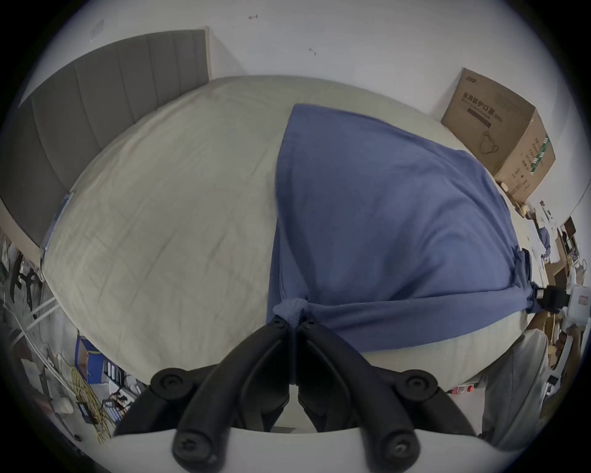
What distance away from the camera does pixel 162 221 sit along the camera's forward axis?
143 mm

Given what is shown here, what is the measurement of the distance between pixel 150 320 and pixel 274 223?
0.443 feet

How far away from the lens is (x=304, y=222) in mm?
156

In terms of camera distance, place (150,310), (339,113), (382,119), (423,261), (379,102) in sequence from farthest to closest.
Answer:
(379,102), (382,119), (339,113), (423,261), (150,310)

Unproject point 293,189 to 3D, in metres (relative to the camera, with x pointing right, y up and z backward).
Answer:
(-0.002, 0.049, -0.176)

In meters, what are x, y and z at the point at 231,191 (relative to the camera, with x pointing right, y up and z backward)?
(-0.067, 0.048, -0.169)

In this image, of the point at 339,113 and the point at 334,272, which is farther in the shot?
the point at 339,113

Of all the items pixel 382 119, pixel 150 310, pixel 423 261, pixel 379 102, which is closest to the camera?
pixel 150 310

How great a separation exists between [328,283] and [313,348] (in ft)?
0.201

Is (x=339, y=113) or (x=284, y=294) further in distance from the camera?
(x=339, y=113)

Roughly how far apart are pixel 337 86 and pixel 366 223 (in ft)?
2.587

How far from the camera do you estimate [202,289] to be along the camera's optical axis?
0.116 metres

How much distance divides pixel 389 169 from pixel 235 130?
24.9cm

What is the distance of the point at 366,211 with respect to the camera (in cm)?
17.0

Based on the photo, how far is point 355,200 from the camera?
0.177 m

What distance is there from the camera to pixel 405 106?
0.651 metres

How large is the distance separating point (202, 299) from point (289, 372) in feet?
0.259

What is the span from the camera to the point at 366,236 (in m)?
0.153

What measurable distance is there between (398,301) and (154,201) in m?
0.262

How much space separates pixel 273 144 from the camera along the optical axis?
22.4 cm

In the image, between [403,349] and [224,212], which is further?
[224,212]

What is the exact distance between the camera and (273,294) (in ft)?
0.394

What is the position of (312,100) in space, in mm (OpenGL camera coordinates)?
(44, 369, -376)
